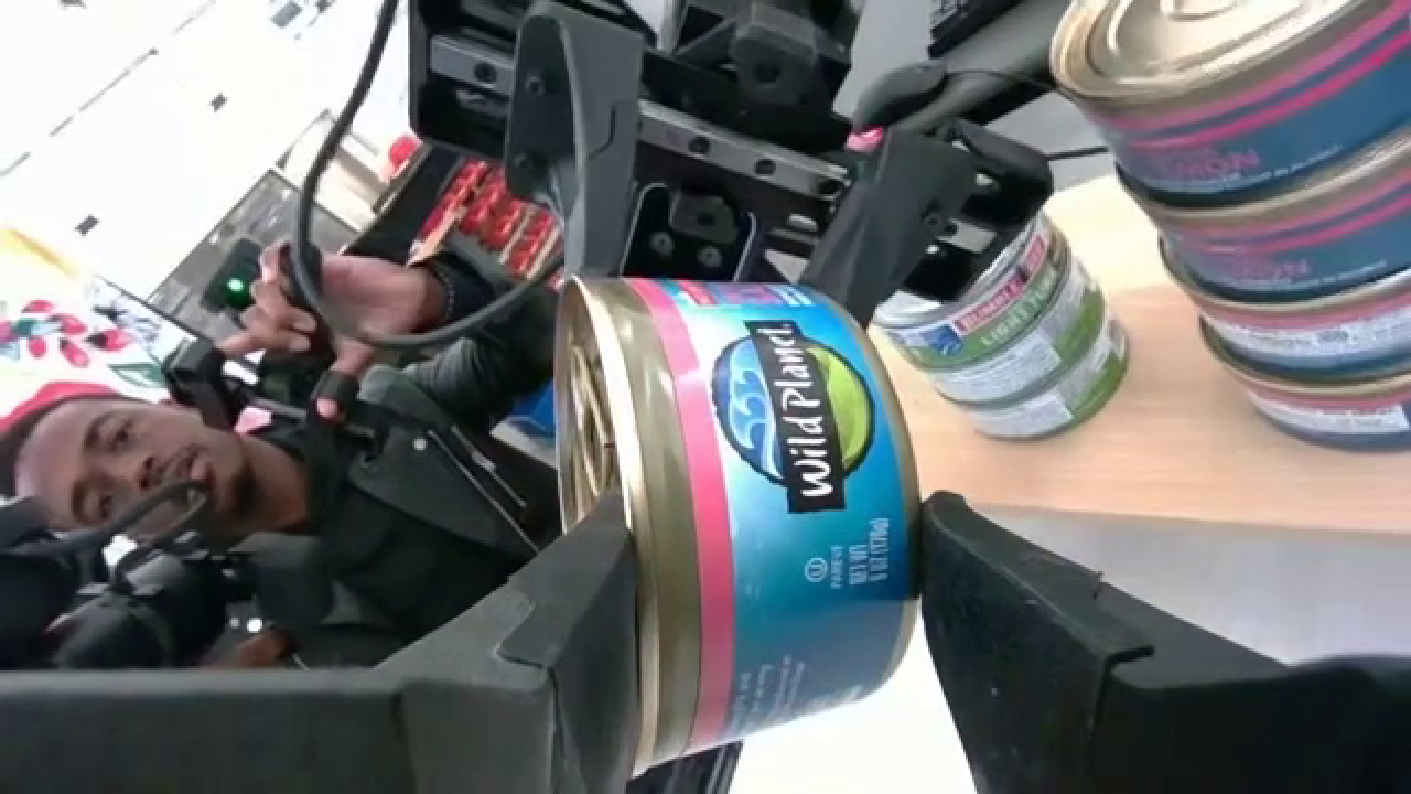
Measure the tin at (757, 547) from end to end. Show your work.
Actual span ≈ 6.6 cm
Endpoints: (678, 283), (807, 714)
Span in pixels = √((807 - 678)² + (714 - 283)²) = 450 px
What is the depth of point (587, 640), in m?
0.07
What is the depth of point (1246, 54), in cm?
15.0
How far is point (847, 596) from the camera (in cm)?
9.5
